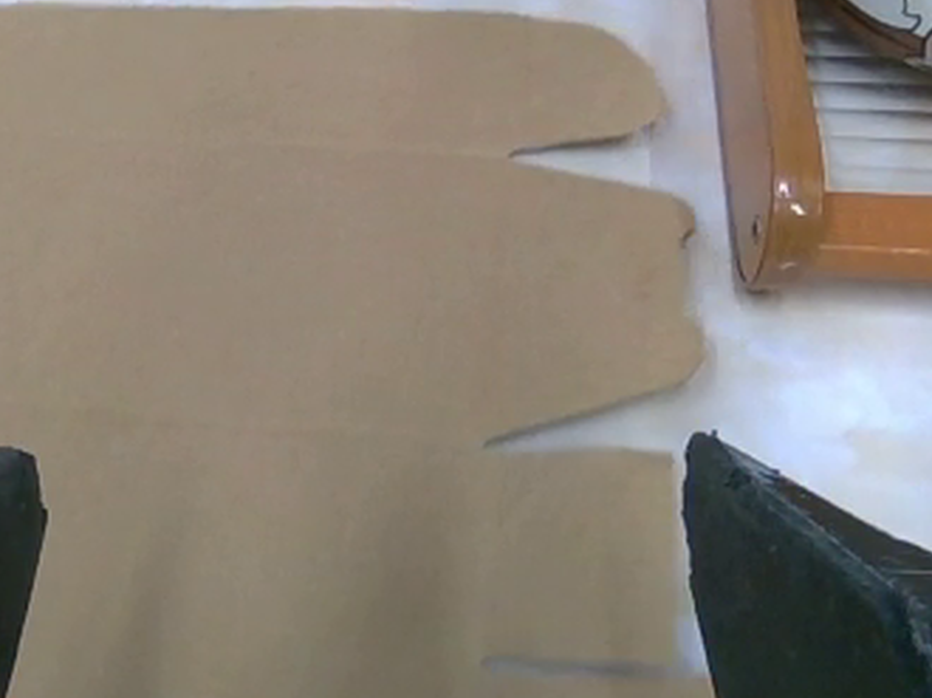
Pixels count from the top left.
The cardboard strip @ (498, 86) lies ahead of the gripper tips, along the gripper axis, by 17.3 cm.
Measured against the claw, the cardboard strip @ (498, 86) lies right.
